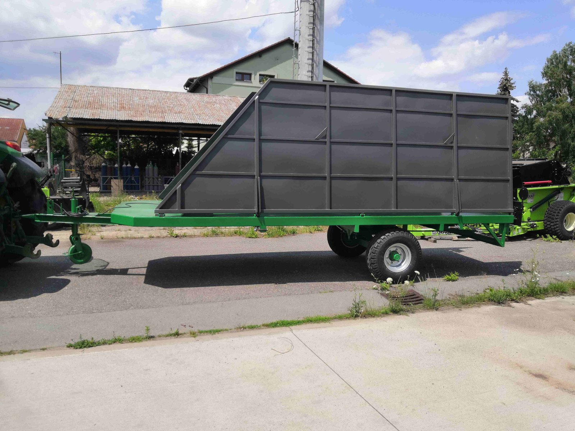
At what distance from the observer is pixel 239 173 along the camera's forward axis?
6.30 metres

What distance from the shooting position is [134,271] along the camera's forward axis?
286 inches

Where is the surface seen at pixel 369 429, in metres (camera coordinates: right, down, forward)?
(0.57, 1.49, 3.16)

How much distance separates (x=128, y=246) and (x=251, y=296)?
171 inches

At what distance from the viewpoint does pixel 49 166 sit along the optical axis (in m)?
19.1

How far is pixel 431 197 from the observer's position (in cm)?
701

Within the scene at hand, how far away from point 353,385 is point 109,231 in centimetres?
922

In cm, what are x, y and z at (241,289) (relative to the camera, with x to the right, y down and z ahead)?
(-66, 106, 650)

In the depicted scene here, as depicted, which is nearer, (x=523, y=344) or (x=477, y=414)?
(x=477, y=414)

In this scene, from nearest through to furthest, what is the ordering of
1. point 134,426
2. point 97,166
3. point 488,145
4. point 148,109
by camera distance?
point 134,426
point 488,145
point 148,109
point 97,166

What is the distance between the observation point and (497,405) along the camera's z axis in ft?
11.5

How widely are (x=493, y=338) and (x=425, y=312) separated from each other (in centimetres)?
97

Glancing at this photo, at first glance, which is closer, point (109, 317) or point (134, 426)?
point (134, 426)

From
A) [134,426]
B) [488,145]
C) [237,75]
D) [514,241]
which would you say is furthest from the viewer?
[237,75]

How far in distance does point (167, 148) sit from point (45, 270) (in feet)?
65.2

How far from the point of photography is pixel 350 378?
3.88 m

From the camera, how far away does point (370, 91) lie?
22.2ft

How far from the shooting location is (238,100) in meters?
25.7

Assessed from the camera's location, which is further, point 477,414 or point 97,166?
point 97,166

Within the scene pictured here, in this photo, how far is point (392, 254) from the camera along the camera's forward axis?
6.95 meters

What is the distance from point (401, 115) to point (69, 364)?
17.9 ft

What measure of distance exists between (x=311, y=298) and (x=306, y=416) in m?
2.88

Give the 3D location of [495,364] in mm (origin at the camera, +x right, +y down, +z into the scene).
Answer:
(1944, 1392, 4246)
